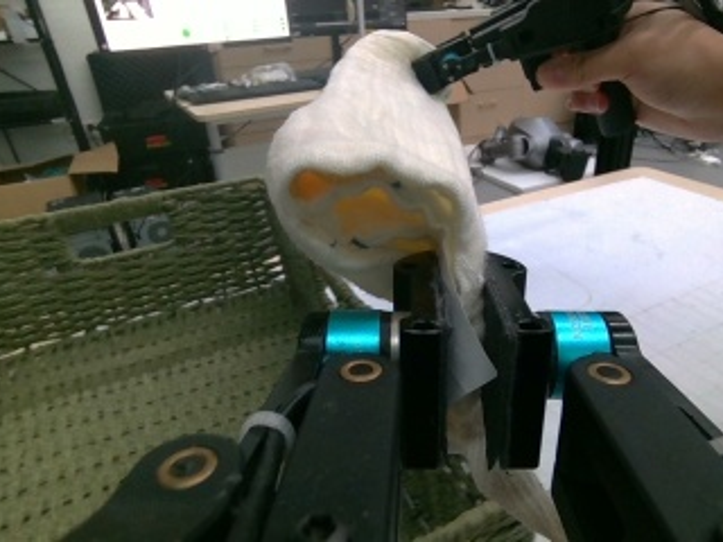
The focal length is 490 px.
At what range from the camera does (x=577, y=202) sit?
66.4cm

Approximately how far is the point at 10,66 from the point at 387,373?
127.53 inches

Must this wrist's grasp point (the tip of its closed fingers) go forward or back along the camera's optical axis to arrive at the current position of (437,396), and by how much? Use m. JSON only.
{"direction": "back", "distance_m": 0.034}

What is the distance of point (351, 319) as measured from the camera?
0.086 meters

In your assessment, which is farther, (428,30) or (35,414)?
(428,30)

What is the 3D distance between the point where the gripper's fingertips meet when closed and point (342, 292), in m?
0.190

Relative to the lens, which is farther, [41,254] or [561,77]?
[41,254]

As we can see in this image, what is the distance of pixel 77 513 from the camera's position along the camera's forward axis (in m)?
0.300

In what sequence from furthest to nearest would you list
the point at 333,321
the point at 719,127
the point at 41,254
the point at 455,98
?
the point at 455,98
the point at 41,254
the point at 719,127
the point at 333,321

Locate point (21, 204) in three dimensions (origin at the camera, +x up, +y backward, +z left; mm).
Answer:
(295, -2307, 1496)

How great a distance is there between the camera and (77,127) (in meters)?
2.657

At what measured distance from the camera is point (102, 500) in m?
0.307

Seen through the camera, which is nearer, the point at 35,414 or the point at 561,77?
the point at 561,77

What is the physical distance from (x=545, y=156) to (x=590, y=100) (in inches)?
99.89

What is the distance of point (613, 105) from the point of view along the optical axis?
0.313 meters

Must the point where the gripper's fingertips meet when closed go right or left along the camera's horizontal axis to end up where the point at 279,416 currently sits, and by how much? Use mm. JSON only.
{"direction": "left", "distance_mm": 32}

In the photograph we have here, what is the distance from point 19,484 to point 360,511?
363mm

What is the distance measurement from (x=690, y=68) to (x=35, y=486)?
45.9 cm

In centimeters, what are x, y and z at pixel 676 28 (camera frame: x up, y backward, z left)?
(13.5, -25.5, -17.5)

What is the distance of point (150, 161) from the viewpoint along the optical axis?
2731 mm

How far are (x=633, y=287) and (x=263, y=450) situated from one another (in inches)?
19.20

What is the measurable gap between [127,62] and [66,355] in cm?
263.5

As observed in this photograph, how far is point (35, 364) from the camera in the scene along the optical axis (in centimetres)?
42.8

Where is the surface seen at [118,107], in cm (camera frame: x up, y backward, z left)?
(86.0, -268.8, 126.5)

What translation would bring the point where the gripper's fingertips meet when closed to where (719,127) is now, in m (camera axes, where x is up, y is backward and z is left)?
(0.093, -0.160, -0.194)

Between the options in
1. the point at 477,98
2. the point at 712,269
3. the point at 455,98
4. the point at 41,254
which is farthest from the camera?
the point at 477,98

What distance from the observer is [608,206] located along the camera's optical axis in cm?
64.0
